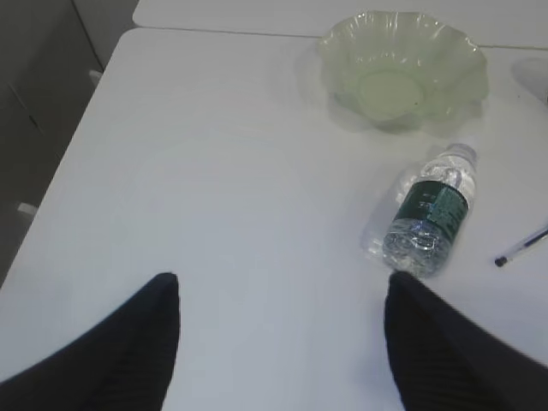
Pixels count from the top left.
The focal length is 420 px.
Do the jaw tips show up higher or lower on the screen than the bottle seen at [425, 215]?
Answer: lower
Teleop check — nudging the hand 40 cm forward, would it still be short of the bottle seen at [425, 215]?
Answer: no
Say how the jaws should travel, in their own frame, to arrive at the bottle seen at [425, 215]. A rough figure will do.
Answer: right by 14 cm / down by 9 cm / forward by 26 cm
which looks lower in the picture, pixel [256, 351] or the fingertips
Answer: pixel [256, 351]
